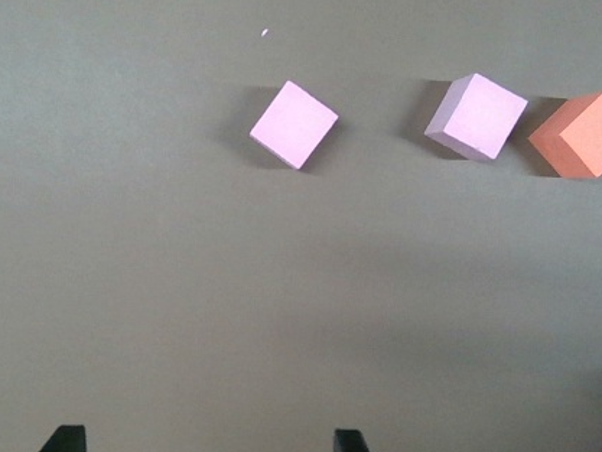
### camera to pixel column 145, row 123 distance pls
58.9 cm

### How far away from the viewer does pixel column 324, row 423 sit?
64.5 cm

### Estimate the distance that separates pixel column 145, row 123 and pixel column 324, row 423.
39.4 cm

### Estimate how far from the lens pixel column 75, row 318 is.
60.1 cm

### Report the depth value at pixel column 7, row 9.
56.2 cm

### How much distance separates the camera from pixel column 530, row 314?
65.9 cm

### If I drew a straight line from pixel column 75, row 318 to pixel column 316, row 45, how long would it be?
39.6 cm

### Please give distance of pixel column 7, row 9 from pixel column 133, row 45.
13.5 cm

